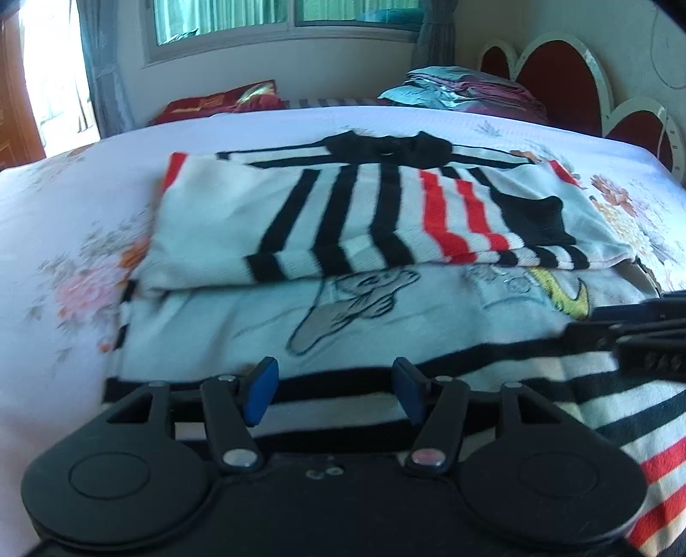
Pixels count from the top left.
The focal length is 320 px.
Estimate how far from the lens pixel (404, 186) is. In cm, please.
26.0 centimetres, roughly.
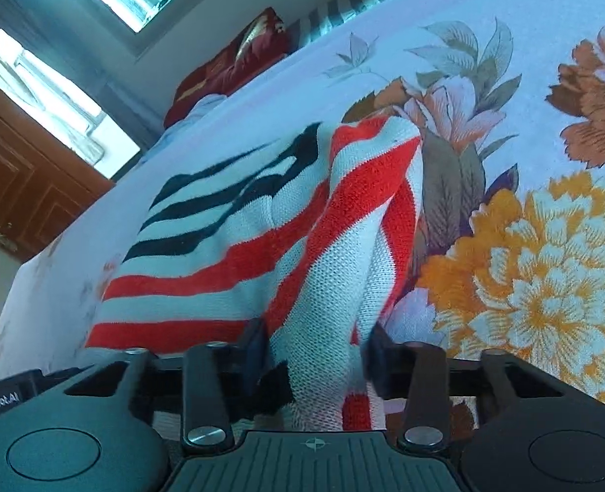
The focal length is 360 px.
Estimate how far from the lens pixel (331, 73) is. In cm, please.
31.3 centimetres, roughly.
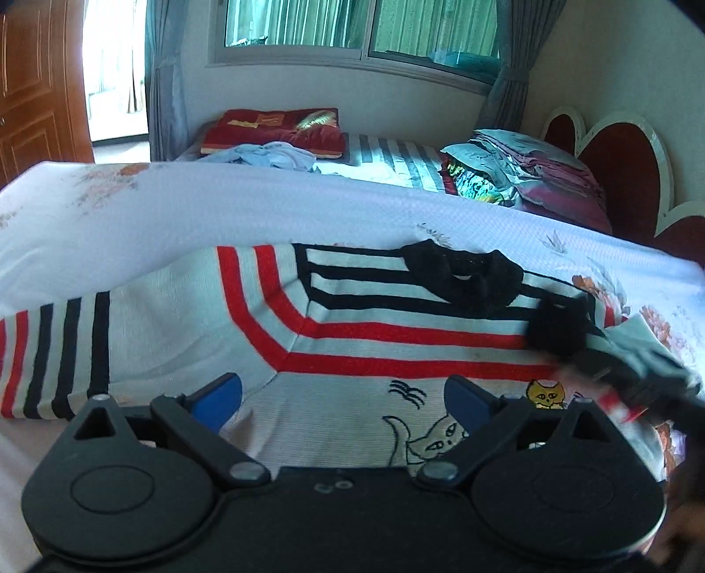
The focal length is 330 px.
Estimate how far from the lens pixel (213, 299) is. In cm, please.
27.7 centimetres, roughly.
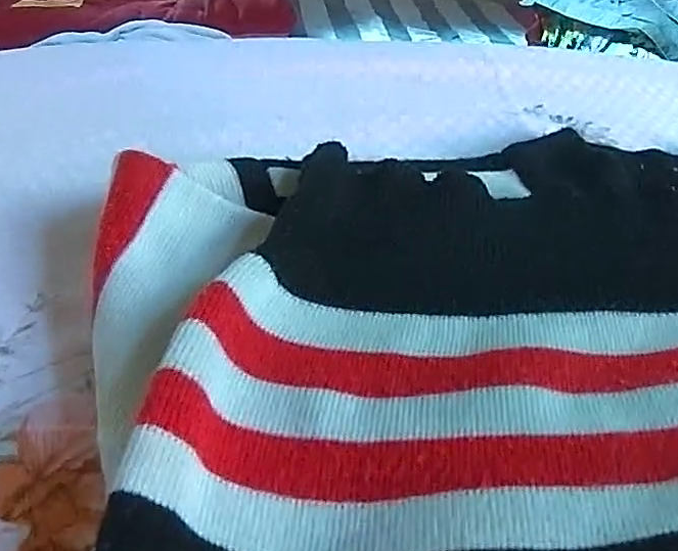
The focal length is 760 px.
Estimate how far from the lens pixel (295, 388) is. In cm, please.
21.3 centimetres, roughly.
